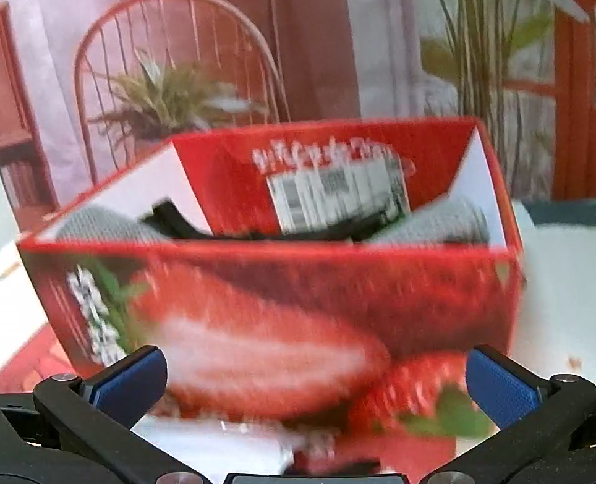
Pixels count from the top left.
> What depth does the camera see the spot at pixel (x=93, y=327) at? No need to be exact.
29 cm from the camera.
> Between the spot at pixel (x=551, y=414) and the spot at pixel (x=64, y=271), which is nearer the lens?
The nearer one is the spot at pixel (x=551, y=414).
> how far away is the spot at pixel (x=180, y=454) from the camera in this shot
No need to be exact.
Depth: 26 cm.
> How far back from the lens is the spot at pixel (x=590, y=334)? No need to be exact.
Roughly 29 cm.
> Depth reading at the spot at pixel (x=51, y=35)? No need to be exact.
Close to 72 cm.
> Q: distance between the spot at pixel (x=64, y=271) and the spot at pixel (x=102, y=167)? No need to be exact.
Around 63 cm.
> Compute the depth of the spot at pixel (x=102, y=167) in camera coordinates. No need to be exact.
Around 83 cm.
